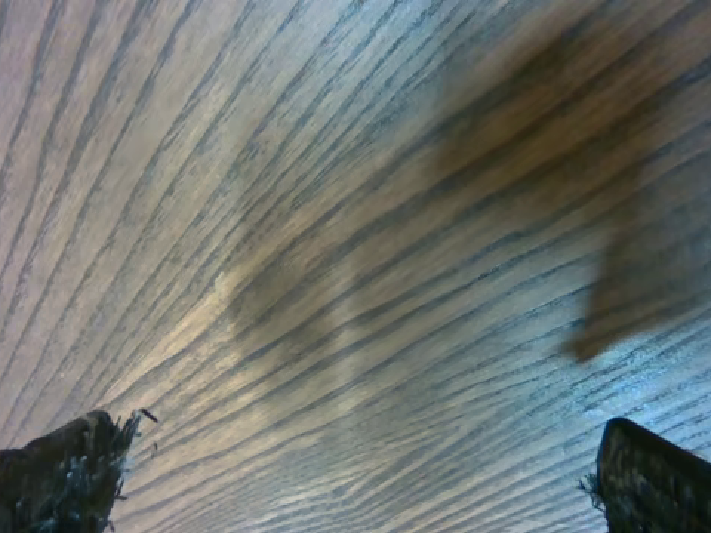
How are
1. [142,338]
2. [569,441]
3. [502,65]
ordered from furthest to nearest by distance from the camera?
1. [142,338]
2. [569,441]
3. [502,65]

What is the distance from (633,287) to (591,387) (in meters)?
0.03

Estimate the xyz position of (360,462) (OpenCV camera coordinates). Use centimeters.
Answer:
(0.2, 5.9, 14.6)

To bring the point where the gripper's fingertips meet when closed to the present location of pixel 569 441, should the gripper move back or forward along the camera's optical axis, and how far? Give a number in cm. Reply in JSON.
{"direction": "forward", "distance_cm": 2.4}

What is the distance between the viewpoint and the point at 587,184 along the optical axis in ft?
0.30

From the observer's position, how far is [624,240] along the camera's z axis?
9.4 cm

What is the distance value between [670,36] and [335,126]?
63mm

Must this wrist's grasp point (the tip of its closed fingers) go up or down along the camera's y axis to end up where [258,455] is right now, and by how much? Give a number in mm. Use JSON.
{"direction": "down", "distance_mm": 28}

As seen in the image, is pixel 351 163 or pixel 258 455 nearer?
pixel 351 163

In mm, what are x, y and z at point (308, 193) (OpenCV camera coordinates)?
(-11, -17, 112)

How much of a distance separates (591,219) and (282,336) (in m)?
0.08

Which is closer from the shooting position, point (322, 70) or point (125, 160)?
point (322, 70)

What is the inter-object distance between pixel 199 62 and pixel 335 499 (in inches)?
5.29

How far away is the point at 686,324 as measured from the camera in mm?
97

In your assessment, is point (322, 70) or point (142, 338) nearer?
point (322, 70)

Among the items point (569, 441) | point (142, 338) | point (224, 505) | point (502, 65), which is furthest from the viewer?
point (224, 505)

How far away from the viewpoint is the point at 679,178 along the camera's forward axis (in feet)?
0.28

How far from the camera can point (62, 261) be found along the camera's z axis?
0.15m

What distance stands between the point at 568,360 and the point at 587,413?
0.63 inches

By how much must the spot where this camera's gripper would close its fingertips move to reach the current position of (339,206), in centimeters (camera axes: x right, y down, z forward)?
(-0.6, -4.8, 1.6)

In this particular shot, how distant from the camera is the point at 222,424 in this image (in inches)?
6.23

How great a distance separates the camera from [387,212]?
0.353ft

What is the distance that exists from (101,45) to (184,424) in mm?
118

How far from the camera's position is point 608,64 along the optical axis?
8.2cm

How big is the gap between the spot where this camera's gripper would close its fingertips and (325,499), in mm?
78

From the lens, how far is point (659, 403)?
10.7cm

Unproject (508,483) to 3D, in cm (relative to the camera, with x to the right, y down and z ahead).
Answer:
(4.2, 6.0, 13.1)
